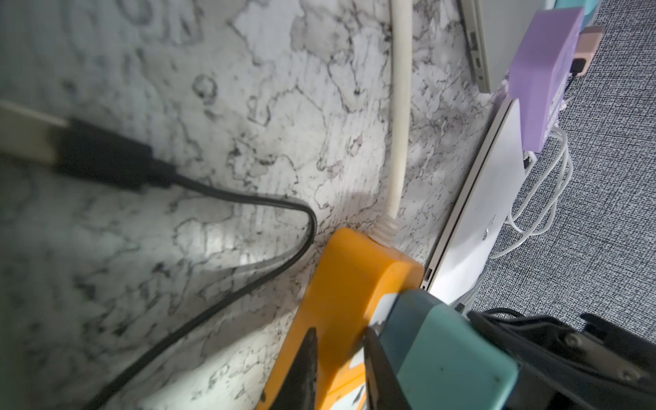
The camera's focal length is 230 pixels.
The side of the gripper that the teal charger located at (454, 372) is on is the right.
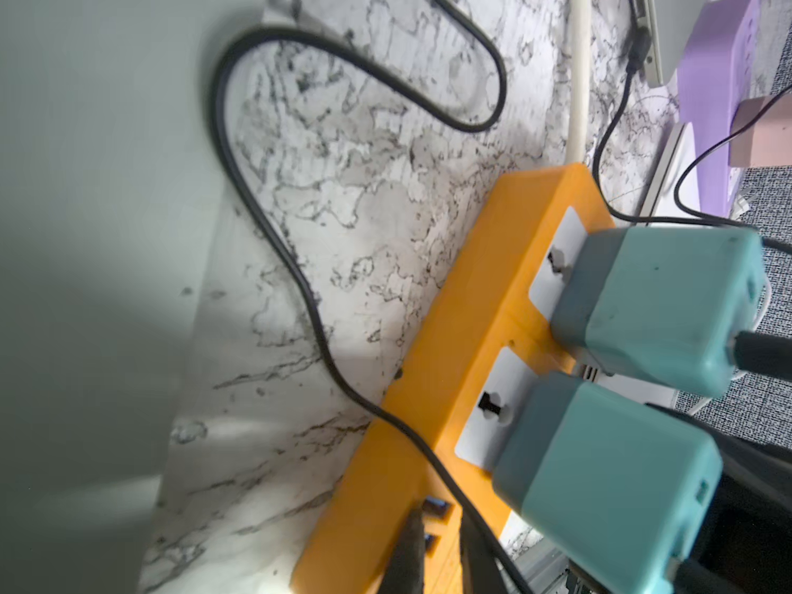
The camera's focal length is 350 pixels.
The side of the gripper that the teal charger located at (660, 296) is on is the right.
